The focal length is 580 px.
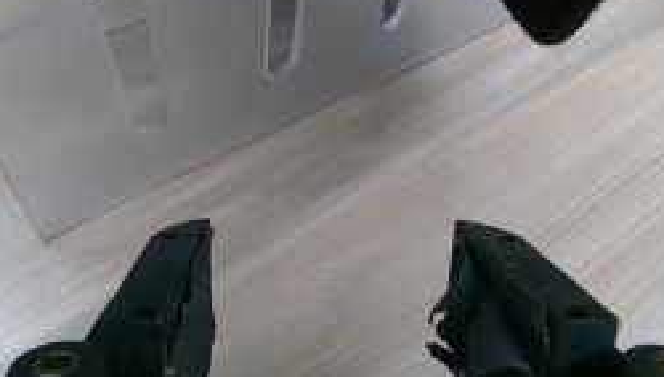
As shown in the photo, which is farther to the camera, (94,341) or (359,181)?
(359,181)

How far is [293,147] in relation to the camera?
0.183 m

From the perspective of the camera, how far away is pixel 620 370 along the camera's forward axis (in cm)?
7.2

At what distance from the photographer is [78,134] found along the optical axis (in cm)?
12.5

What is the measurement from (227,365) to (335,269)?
0.041m

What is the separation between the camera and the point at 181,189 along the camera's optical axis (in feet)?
0.545

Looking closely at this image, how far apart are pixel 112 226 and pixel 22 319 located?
34 mm

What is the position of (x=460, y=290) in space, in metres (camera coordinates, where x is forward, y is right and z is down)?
(0.099, 0.022, 0.018)

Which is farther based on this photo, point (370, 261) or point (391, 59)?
point (391, 59)

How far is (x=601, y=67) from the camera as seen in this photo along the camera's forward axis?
232mm

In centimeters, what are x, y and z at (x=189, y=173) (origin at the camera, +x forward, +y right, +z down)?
(17.0, -4.2, -0.4)

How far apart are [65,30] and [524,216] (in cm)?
14.0

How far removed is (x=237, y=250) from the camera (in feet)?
0.521

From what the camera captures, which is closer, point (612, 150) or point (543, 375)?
point (543, 375)

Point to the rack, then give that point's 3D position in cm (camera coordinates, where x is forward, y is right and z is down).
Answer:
(160, 51), at (12.4, -3.7, -2.9)

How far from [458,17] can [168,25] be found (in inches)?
4.53

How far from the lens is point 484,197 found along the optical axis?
0.186 meters

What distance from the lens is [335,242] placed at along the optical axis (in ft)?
0.545
